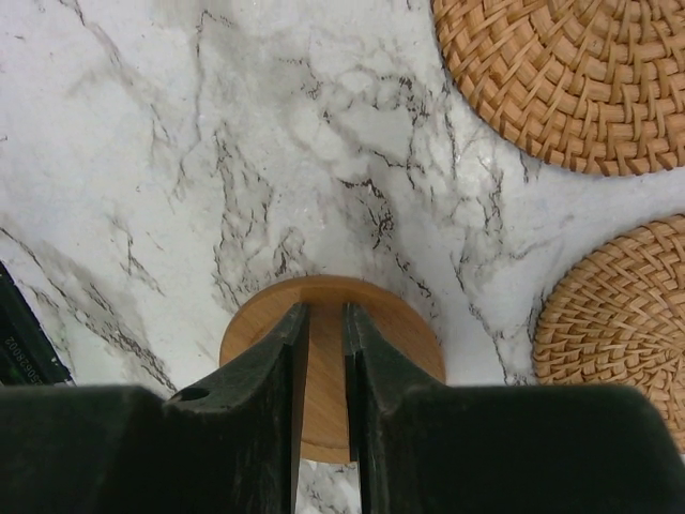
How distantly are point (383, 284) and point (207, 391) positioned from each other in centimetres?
8.9

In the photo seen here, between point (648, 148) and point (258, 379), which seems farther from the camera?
point (648, 148)

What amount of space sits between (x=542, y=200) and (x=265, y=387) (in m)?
0.10

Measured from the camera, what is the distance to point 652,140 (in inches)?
4.61

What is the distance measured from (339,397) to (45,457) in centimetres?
14.8

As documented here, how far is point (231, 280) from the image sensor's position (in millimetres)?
161

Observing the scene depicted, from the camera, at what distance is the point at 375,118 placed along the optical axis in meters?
0.13

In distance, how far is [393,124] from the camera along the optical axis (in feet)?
0.43

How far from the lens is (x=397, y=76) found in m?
0.12

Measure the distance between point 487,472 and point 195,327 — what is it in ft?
0.53

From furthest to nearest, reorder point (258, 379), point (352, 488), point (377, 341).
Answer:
point (352, 488) > point (377, 341) > point (258, 379)

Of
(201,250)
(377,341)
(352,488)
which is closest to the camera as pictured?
(377,341)

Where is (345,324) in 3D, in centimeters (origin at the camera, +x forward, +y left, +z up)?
(12.6, 0.0, -2.0)

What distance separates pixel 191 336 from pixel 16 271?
7.8 cm

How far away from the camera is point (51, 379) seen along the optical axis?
19.9 centimetres

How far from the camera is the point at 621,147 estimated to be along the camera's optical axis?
118 mm

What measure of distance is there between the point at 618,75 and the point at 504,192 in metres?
0.04

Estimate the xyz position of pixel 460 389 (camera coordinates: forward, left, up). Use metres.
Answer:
(0.035, -0.010, -0.011)

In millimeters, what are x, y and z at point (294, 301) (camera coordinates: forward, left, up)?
(154, 18, -15)

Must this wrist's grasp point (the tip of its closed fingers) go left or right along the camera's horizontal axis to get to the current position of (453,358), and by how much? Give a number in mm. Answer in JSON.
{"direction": "right", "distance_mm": 49}

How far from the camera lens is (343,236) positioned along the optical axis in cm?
14.7

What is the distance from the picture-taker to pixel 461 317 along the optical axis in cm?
15.5

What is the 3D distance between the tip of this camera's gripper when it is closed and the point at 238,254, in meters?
0.04

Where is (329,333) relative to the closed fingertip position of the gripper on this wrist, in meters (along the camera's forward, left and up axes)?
(0.009, -0.001, -0.010)

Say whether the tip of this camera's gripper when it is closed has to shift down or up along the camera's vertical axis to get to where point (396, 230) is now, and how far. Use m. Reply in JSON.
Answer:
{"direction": "up", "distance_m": 0.028}

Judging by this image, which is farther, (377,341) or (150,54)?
(150,54)
